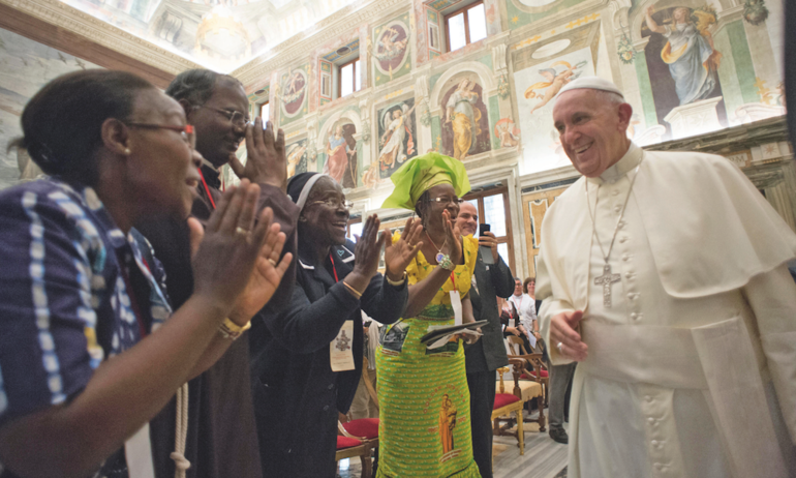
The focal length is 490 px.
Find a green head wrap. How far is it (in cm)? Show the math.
Pixel: (426, 179)
Opposite edges: (381, 205), (463, 166)
Size in pixels = √((463 − 381)² + (205 − 166)²) = 91 px
Real size ≈ 37.4 cm
Distance from the camera = focal length × real size / size in pixels = 490 × 37.4 / 91 = 201.4 cm
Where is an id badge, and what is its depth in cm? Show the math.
Pixel: (342, 349)
Opposite edges: (338, 370), (347, 321)
Size in pixels = √((347 − 338)² + (370 − 321)²) = 50 px
Real size ≈ 14.1 cm
Distance from the camera = focal length × real size / size in pixels = 490 × 14.1 / 50 = 138.2 cm
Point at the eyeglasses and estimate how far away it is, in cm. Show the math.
Pixel: (180, 129)
Opposite edges: (124, 123), (195, 137)
Size in pixels = √((195 − 124)² + (137 − 123)²) = 72 px
Real size ≈ 12.8 cm
Distance from the camera = focal length × real size / size in pixels = 490 × 12.8 / 72 = 87.1 cm
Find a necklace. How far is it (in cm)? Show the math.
Pixel: (607, 266)
Opposite edges: (603, 303), (642, 152)
Size in pixels = √((642 − 603)² + (303 − 152)²) = 156 px
Real size ≈ 41.9 cm
Distance from the camera = focal length × real size / size in pixels = 490 × 41.9 / 156 = 131.6 cm
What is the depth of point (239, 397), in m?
0.956
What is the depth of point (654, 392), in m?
1.171
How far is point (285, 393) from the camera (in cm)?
125.1
